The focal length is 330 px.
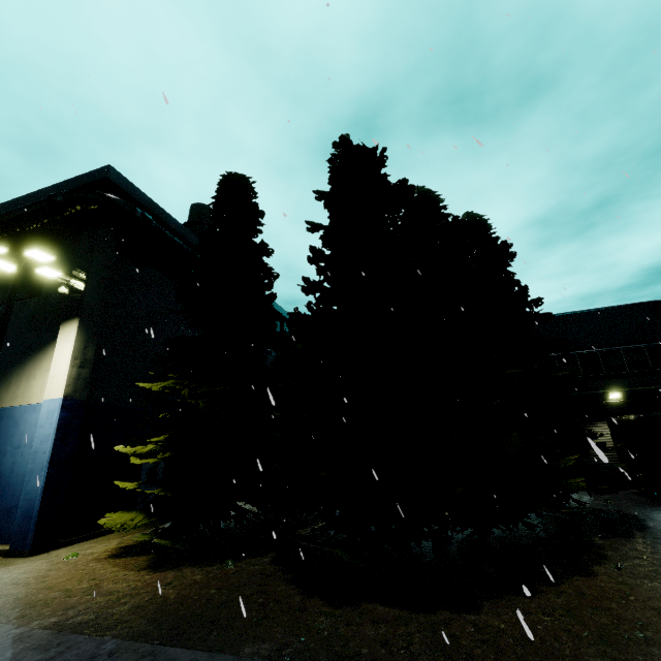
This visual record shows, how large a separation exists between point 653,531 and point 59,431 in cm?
2032

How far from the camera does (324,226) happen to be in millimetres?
12930

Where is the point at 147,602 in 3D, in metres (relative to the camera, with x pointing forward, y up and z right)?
(7.09, -5.84, -3.93)

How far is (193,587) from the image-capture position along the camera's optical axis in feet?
25.5

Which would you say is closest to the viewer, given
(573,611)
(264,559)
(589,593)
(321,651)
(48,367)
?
(321,651)

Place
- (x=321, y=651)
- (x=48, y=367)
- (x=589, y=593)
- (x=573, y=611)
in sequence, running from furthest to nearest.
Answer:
(x=48, y=367) → (x=589, y=593) → (x=573, y=611) → (x=321, y=651)

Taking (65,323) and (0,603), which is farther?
(65,323)

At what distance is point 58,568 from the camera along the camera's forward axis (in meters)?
9.62

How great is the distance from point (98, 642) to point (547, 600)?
313 inches

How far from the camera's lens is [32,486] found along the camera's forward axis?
11727mm

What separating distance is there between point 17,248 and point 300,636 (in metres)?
22.2

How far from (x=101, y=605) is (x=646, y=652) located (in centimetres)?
974

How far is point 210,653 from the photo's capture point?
4.93 meters

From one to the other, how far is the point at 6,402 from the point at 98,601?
38.0ft

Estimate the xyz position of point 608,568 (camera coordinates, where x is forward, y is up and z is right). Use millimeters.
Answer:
(7582, -5461, 6385)

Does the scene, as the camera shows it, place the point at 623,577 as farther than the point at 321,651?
Yes

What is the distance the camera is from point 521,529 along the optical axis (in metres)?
11.1

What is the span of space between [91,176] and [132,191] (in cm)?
171

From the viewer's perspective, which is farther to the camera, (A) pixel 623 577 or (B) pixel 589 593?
(A) pixel 623 577

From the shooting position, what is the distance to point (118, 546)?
1158 centimetres

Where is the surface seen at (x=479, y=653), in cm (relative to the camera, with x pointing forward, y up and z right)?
(485, -474, 219)

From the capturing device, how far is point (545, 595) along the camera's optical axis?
6480 mm

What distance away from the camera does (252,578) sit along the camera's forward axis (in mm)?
8078
